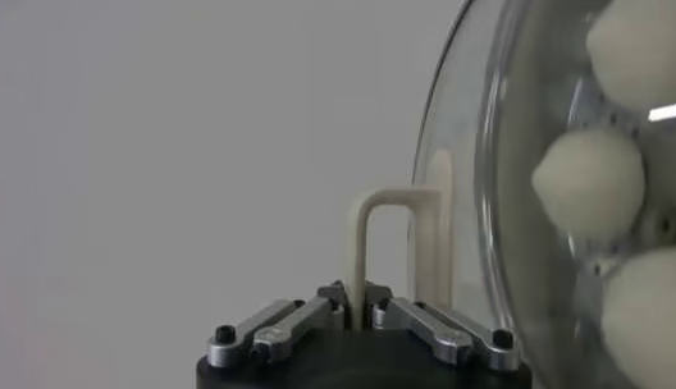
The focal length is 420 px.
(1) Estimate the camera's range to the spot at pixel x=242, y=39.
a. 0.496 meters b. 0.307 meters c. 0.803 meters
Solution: a.
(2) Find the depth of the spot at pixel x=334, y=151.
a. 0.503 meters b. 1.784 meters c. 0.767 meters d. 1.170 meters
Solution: a.
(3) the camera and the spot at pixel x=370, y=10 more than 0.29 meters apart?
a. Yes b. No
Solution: a.
